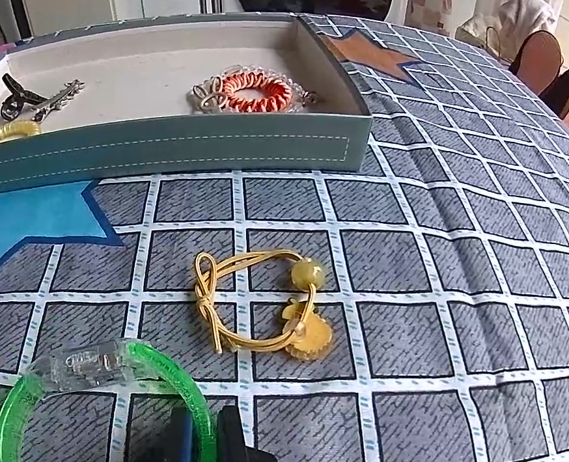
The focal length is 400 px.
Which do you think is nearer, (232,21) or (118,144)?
(118,144)

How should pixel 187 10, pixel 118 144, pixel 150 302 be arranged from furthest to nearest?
1. pixel 187 10
2. pixel 118 144
3. pixel 150 302

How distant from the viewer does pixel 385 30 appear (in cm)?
46.6

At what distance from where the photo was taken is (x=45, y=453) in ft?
0.336

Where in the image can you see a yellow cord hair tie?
[258, 305]

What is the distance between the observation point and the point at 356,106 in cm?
22.6

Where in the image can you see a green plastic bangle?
[10, 448]

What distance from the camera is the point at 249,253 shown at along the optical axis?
0.173 m

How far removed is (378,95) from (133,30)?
22.6 cm

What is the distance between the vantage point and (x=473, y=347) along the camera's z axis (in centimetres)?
15.3

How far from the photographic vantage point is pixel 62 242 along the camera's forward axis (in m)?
0.171

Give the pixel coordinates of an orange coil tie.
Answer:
(254, 94)

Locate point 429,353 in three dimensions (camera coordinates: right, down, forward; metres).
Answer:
(0.060, 0.046, 0.150)

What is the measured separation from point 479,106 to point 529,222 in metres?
0.157

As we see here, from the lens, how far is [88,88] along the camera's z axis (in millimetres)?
287

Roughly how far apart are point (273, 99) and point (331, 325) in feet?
0.520

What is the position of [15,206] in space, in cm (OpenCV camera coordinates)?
(-14.6, -2.1, 18.8)

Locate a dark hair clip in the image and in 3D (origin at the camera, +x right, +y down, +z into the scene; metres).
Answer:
[17,94], at (-0.192, -0.118, 0.245)

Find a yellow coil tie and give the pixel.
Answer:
[10, 134]

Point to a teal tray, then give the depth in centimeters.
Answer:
[147, 162], 20.3 centimeters

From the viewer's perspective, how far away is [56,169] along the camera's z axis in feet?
0.636

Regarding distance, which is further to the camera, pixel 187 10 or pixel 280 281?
pixel 187 10
